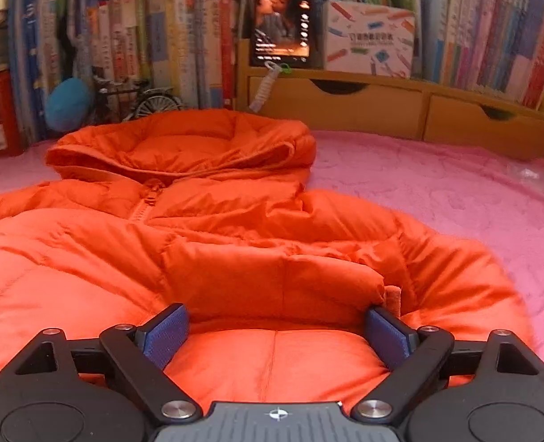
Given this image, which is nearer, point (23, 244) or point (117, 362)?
point (117, 362)

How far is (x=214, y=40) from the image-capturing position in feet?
1.32

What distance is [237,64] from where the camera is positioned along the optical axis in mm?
393

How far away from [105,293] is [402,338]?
13.0cm

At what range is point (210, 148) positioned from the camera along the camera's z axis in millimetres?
320

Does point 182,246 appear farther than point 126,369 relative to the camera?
Yes

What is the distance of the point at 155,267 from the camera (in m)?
0.16

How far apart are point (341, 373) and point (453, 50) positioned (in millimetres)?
446

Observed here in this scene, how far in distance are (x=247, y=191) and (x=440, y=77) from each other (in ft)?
1.15

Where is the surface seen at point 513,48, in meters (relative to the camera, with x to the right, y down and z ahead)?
(0.370, -0.271, 0.364)

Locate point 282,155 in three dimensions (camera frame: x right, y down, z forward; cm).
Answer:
(0.8, -5.1, 25.5)

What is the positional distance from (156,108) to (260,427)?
45.3 centimetres

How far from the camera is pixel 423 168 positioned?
1.172 feet

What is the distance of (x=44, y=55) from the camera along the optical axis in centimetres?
36.2

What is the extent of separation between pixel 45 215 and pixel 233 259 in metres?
0.13

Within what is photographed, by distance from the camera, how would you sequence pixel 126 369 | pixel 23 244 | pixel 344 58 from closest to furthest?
pixel 126 369 → pixel 23 244 → pixel 344 58

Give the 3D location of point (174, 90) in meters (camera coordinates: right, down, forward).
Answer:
(-0.141, -0.188, 0.444)

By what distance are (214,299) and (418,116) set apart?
0.38 m

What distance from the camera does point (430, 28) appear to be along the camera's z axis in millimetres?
371

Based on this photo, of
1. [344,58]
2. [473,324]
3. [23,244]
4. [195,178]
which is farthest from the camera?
[344,58]

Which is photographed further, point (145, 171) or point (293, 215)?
point (145, 171)

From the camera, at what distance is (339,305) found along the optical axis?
142mm

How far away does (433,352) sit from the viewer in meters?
0.08
